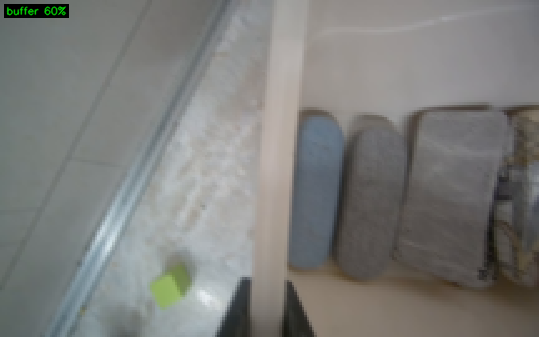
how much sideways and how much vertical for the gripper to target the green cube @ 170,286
Left 4.1 inches, then down 4.4 inches.
